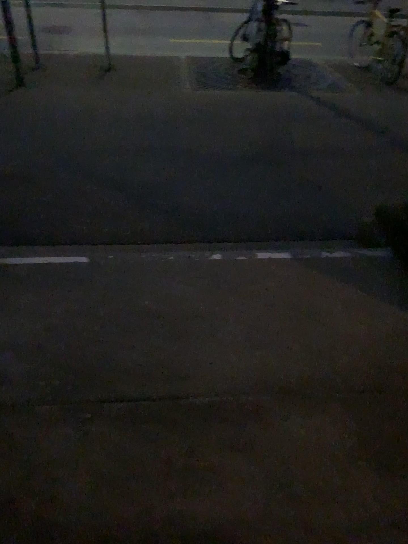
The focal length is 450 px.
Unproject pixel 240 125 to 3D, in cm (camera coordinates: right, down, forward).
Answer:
(38, -146, 467)

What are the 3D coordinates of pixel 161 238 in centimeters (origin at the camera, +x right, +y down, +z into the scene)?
(-26, -18, 283)

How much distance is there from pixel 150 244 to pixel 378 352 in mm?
1390

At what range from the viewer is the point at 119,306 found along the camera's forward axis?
2.04 m

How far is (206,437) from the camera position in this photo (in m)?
1.51

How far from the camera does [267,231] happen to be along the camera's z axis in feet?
9.46

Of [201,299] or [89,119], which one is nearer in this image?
[201,299]

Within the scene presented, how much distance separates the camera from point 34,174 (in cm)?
352

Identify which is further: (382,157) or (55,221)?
(382,157)

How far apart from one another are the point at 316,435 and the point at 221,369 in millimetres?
425

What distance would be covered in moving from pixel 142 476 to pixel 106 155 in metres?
3.01

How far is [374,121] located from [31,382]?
14.9 feet

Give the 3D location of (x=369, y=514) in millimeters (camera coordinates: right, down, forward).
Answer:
(487, 725, 1314)

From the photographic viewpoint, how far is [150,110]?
4.97 metres

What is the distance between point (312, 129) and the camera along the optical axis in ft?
15.1

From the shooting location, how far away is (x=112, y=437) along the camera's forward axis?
1.50 metres

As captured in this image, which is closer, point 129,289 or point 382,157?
point 129,289

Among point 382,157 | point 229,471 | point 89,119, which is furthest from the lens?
point 89,119

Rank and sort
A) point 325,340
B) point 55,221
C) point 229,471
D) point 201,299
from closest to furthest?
point 229,471 → point 325,340 → point 201,299 → point 55,221

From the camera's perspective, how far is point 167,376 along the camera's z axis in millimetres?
1718

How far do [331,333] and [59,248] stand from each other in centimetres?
149

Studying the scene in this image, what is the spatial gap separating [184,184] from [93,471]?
7.90ft

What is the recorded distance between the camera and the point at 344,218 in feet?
10.1
